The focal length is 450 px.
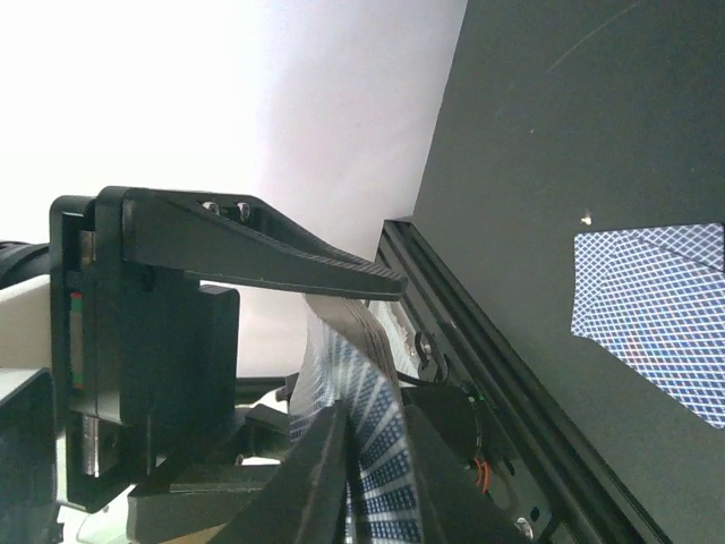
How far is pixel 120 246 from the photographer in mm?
122

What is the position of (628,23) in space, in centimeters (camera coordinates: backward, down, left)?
(-24.5, -14.0, -15.1)

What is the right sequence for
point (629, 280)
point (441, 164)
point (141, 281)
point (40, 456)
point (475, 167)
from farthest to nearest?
1. point (441, 164)
2. point (475, 167)
3. point (629, 280)
4. point (141, 281)
5. point (40, 456)

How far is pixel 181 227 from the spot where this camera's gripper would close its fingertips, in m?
0.073

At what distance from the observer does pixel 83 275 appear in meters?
0.127

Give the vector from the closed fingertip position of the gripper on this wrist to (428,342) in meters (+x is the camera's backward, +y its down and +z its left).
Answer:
(-0.327, 0.033, -0.065)

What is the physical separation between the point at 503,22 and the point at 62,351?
1.266 ft

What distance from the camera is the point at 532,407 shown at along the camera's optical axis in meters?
0.304

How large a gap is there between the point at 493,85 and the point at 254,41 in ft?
0.836

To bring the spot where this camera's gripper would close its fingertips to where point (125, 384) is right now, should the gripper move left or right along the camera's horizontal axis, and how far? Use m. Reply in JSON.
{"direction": "left", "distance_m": 0.072}

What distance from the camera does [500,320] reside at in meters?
0.348

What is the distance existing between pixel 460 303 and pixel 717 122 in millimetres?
242

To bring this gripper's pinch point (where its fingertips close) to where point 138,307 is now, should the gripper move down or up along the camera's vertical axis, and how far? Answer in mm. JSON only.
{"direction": "up", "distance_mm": 23}

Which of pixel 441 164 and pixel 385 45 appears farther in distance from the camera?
pixel 385 45

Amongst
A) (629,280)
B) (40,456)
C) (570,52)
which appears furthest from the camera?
(570,52)

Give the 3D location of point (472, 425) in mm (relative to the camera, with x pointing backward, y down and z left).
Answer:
(-334, 115, -87)

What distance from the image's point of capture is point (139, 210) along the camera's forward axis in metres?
0.120

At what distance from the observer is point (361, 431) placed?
8.9 cm

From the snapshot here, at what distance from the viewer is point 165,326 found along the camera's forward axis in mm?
146

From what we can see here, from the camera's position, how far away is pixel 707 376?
0.196 metres

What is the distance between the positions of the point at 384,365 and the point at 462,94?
0.392 m

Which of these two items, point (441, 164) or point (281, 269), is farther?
point (441, 164)

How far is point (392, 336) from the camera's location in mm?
552

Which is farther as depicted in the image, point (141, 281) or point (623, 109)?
point (623, 109)

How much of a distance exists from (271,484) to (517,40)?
1.239ft

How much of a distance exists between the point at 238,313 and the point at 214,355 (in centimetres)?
2.1

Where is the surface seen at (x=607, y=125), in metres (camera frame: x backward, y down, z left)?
(-0.255, -0.086, -0.145)
